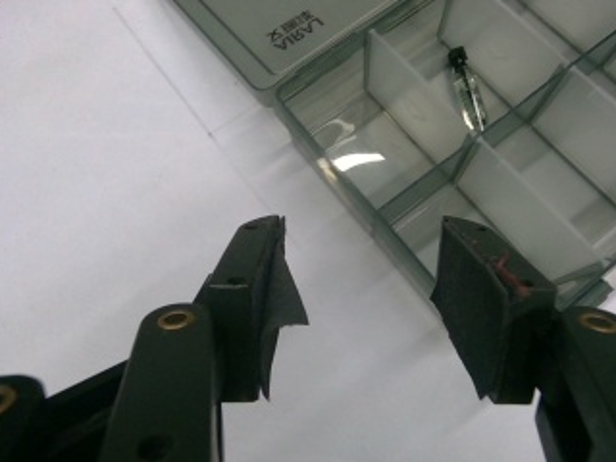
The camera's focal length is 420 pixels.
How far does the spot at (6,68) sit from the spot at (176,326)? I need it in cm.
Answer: Around 24.2 cm.
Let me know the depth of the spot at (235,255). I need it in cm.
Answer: It's about 8.8 cm away.
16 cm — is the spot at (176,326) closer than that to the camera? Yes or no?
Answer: yes
